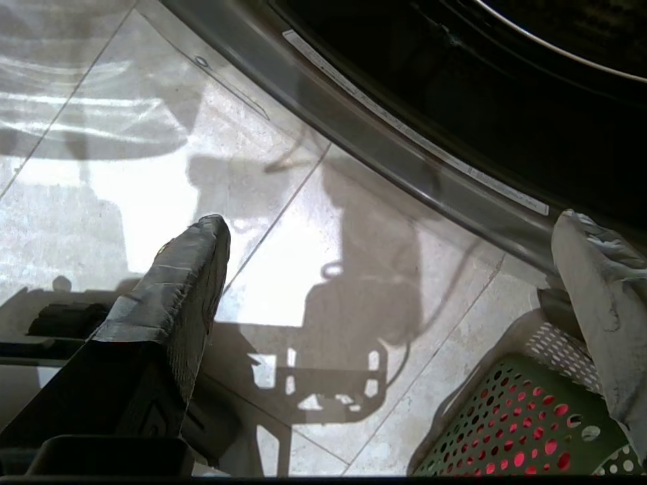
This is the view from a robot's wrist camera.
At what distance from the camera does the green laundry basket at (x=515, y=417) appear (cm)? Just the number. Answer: 56.3
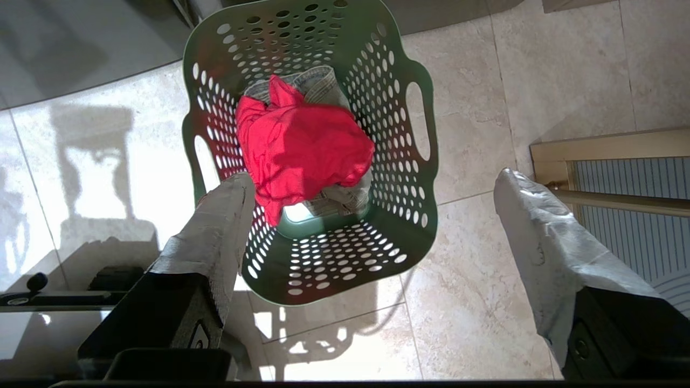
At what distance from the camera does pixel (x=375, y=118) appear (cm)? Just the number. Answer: 60.8
